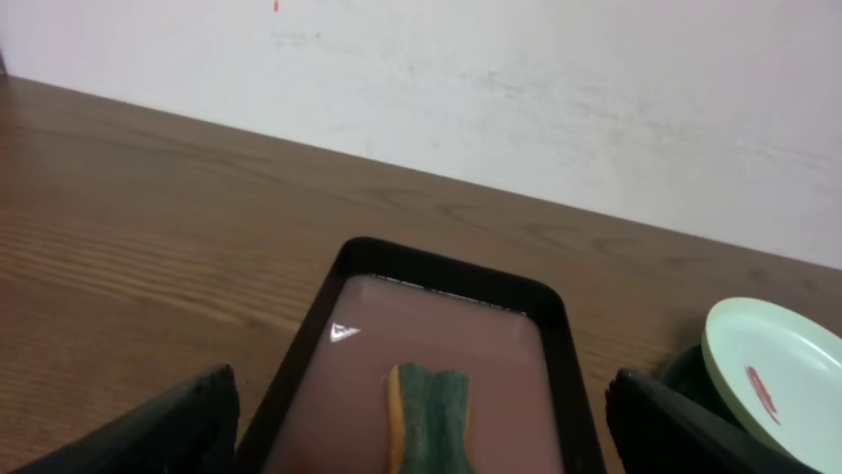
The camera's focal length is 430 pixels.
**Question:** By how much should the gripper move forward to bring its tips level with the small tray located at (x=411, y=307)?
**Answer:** 9.0 inches.

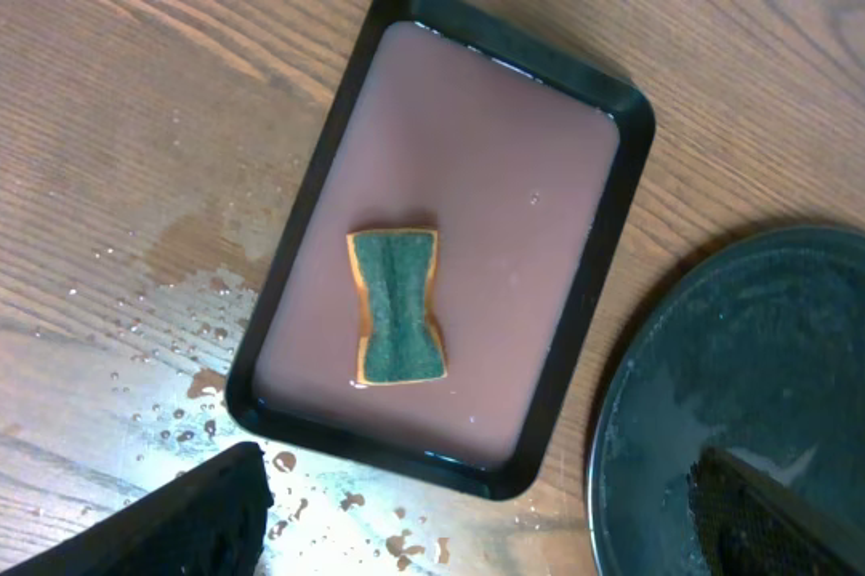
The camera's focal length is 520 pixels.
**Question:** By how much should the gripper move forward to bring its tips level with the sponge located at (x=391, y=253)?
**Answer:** 8.4 inches.

